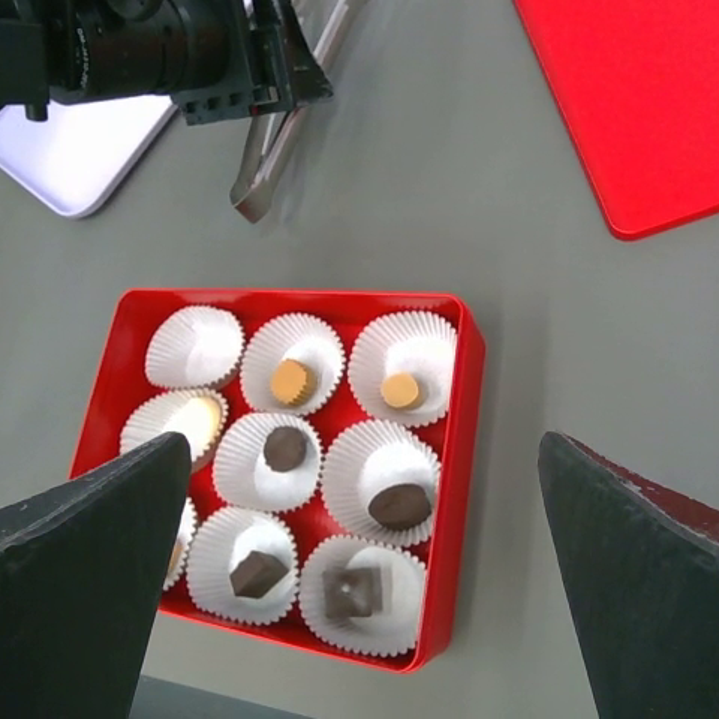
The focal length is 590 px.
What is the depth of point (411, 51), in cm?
46.9
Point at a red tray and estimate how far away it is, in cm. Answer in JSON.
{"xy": [123, 388], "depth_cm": 41.5}
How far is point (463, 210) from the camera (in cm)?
41.2
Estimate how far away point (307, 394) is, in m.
0.39
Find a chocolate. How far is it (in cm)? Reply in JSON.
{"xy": [399, 508], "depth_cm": 34.5}
